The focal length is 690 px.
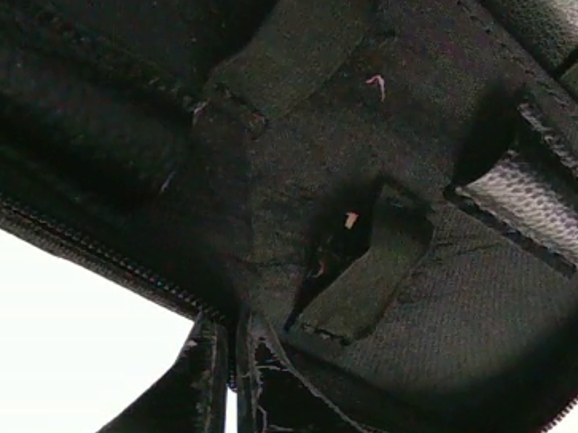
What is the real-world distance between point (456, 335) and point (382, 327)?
0.025m

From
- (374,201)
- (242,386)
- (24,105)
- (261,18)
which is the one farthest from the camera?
(374,201)

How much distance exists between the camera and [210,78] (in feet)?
0.461

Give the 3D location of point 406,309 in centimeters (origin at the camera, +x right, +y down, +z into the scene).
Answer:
(3.0, 2.4, 18.1)

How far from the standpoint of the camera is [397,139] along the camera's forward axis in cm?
16.5

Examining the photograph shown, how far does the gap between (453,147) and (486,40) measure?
0.026 meters

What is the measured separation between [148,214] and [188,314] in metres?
0.025

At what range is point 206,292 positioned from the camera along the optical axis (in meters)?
0.150

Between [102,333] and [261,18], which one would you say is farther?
[102,333]

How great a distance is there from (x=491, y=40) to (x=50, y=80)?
99 mm

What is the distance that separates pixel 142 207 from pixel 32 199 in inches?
0.88

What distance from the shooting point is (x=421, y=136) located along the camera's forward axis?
166 millimetres

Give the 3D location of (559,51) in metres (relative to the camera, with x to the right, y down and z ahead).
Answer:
(0.063, -0.039, 0.167)

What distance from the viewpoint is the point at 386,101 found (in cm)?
16.0

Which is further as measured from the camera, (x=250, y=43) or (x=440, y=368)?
(x=440, y=368)

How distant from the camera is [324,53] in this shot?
14.8 centimetres

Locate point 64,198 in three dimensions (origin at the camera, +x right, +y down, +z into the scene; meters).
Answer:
(-0.044, -0.004, 0.131)

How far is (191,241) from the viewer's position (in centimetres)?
14.8

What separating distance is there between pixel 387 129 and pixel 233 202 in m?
0.041

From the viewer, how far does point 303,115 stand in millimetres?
153

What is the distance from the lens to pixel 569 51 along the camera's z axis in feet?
0.548

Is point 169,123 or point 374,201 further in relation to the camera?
point 374,201

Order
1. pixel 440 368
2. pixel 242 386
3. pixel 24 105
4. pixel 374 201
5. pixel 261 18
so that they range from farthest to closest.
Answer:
1. pixel 440 368
2. pixel 374 201
3. pixel 261 18
4. pixel 24 105
5. pixel 242 386
